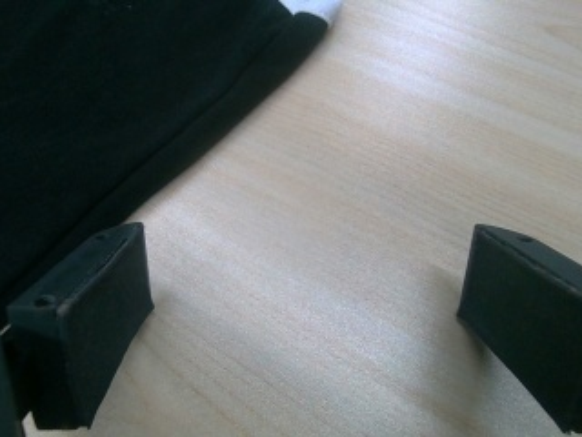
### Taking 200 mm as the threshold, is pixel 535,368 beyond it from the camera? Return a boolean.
false

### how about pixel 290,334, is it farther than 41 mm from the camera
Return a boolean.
true

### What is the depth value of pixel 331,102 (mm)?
138

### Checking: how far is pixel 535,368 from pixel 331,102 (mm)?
98

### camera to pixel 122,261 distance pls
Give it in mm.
72

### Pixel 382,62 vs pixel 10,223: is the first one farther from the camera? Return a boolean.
true

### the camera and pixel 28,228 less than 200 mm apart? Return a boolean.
true

